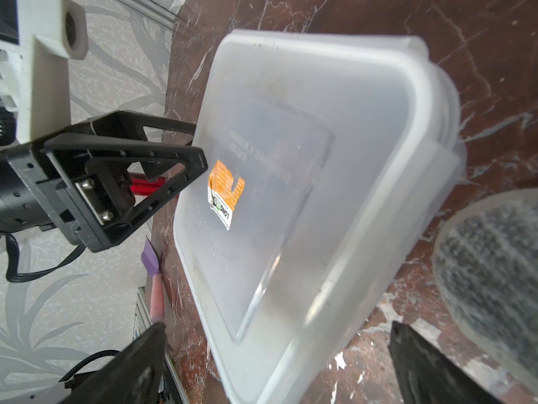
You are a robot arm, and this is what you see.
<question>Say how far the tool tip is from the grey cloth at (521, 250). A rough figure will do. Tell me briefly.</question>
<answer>About 10 cm from the grey cloth.</answer>
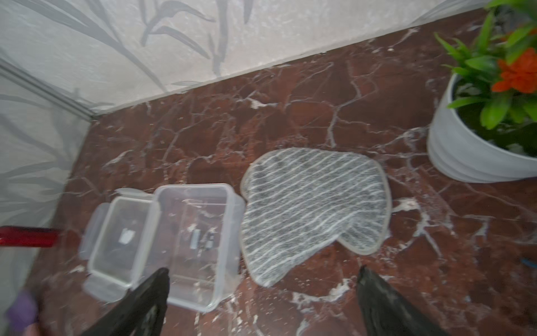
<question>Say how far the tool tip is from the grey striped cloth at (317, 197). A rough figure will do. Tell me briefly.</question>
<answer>About 24 cm from the grey striped cloth.</answer>
